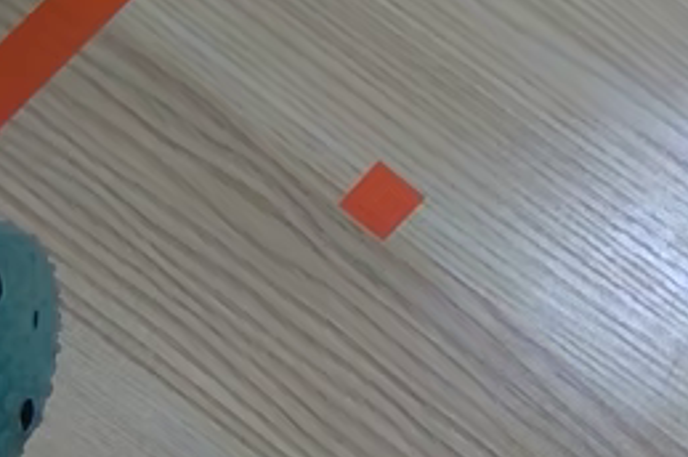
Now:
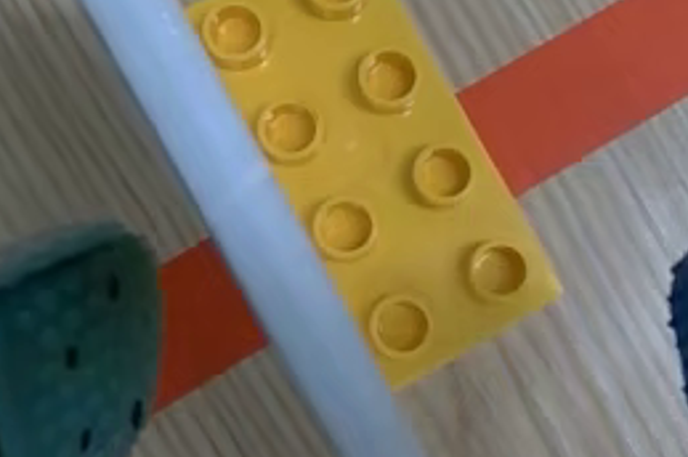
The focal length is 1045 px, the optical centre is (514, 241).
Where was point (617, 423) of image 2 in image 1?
out of view
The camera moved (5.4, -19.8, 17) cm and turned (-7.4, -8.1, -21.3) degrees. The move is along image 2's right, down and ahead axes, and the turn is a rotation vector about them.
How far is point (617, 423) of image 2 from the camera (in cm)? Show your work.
In image 1: out of view, so can't triangulate
Depth by eye ≈ 18.0 cm
